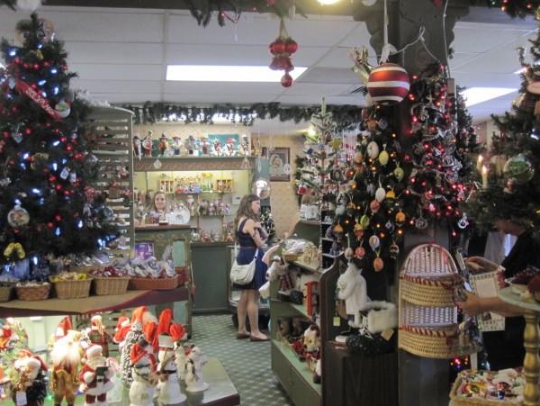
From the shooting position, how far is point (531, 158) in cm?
176

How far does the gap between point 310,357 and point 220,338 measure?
2.64 m

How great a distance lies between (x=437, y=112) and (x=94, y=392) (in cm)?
249

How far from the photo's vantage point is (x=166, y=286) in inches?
114

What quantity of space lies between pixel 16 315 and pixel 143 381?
27.5 inches

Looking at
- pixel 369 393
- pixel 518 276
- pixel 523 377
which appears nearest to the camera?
pixel 518 276

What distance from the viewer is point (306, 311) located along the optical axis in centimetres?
440

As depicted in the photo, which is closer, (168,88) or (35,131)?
(35,131)

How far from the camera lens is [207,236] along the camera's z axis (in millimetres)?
8247

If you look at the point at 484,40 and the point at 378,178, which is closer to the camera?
the point at 378,178

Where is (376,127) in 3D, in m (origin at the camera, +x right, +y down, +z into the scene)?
(0.68, -0.48, 3.40)

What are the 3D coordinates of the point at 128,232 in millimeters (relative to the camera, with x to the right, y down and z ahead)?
(-1297, 272, 4845)

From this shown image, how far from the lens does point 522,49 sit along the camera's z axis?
2268mm

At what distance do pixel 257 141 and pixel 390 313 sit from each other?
5.72 meters

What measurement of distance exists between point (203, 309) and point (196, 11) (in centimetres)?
559

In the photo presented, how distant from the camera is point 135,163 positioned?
7.94 metres

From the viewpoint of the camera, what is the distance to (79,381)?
277 cm

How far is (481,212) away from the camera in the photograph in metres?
1.93

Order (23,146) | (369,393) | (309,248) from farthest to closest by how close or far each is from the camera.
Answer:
1. (309,248)
2. (369,393)
3. (23,146)

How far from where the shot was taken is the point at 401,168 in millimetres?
3305

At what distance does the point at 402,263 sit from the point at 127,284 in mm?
1688

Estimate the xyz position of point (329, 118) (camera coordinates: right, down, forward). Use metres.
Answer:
(0.65, -0.92, 5.74)

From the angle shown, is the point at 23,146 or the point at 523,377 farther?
the point at 23,146
